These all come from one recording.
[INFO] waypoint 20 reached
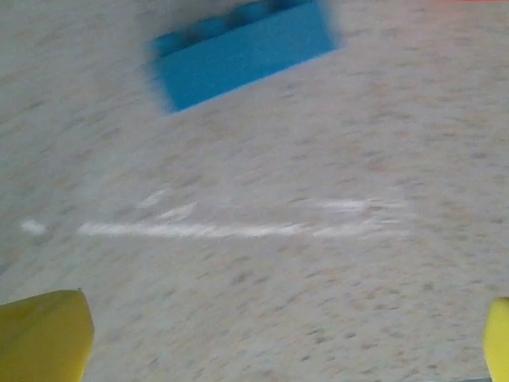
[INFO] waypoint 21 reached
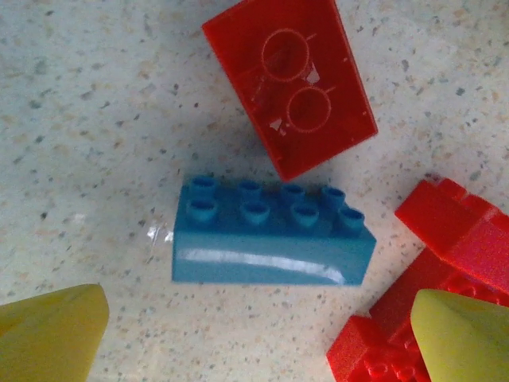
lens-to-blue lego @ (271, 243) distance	3.6 in
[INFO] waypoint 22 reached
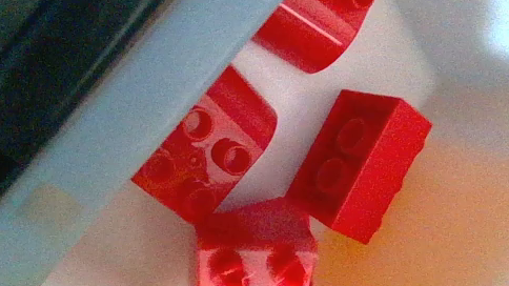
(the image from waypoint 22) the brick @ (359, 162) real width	1.3 in
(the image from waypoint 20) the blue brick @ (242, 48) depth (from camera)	6.0 in
